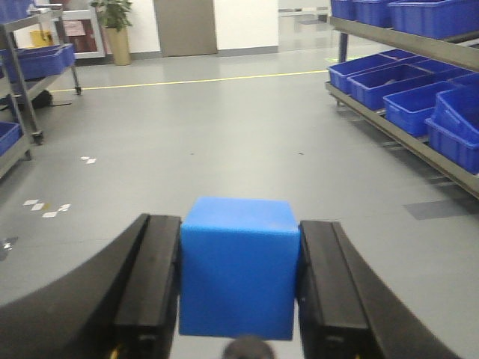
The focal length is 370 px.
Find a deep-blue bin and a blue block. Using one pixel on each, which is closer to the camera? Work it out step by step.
Deep-blue bin: at (382, 78), depth ~ 266.0 cm
Blue block: at (240, 243), depth ~ 10.7 cm
Compare the depths: 10.7 < 266.0
Closer to the camera: blue block
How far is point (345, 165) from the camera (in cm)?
224.0
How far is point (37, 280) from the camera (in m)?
1.529
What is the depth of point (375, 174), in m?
2.130
